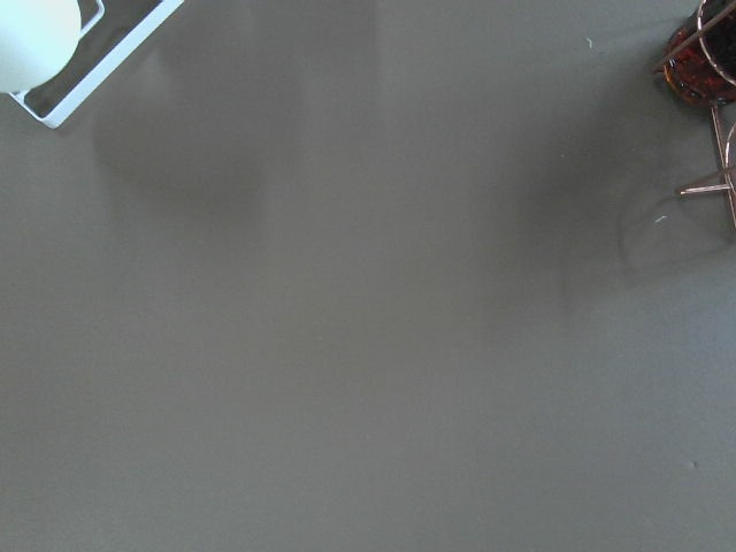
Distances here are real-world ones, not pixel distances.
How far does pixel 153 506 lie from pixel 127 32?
320mm

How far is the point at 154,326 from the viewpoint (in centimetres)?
35.4

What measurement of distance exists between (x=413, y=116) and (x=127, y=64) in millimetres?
202

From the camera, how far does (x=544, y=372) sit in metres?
0.362

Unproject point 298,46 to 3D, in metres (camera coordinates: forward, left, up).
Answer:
(0.376, 0.049, 0.164)

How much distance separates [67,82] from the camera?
0.365 metres

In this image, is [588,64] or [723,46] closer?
[723,46]

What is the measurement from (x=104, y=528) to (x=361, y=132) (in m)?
0.310

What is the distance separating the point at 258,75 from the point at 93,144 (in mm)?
121

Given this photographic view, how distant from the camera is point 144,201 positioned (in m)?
0.361

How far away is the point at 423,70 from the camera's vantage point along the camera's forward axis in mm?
378

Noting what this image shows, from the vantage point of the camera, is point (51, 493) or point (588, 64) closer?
point (51, 493)

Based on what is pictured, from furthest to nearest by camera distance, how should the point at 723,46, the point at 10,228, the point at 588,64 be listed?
the point at 588,64, the point at 10,228, the point at 723,46

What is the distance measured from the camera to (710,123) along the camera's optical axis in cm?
38.3

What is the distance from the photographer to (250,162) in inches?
14.45

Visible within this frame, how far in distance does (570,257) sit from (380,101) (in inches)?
6.74

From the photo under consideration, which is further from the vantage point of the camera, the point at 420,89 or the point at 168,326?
the point at 420,89

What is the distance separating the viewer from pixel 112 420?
13.66 inches

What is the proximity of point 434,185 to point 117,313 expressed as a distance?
22.9 cm

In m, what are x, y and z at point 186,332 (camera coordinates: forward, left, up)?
(0.354, 0.120, -0.036)

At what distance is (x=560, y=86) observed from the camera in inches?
15.01

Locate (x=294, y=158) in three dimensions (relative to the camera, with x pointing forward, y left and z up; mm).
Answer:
(369, 51, 83)

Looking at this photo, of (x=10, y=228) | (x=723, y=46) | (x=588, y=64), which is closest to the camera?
(x=723, y=46)
